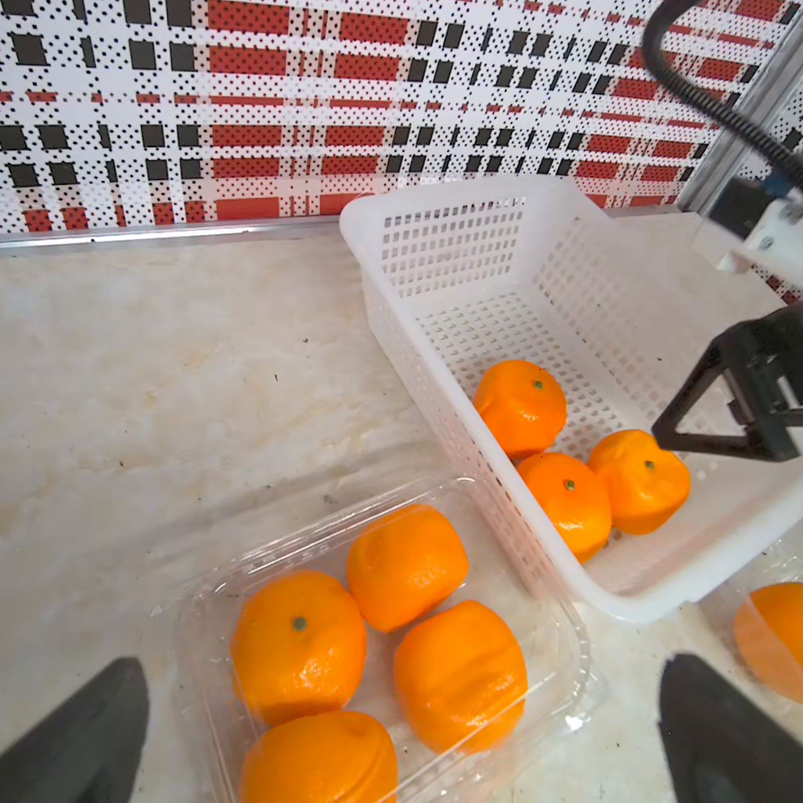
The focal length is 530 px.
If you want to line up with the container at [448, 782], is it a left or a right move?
Right.

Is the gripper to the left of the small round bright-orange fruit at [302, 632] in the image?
No.

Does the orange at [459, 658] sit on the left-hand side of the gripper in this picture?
No.

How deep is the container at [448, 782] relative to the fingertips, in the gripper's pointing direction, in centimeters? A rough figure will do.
~11 cm.

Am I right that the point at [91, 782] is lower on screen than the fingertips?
Yes.

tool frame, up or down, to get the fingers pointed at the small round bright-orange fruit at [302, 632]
Down.

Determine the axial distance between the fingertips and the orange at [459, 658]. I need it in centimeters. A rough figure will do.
~13 cm.

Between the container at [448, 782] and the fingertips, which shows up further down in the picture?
The container at [448, 782].

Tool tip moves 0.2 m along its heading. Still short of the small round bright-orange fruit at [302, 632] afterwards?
No.

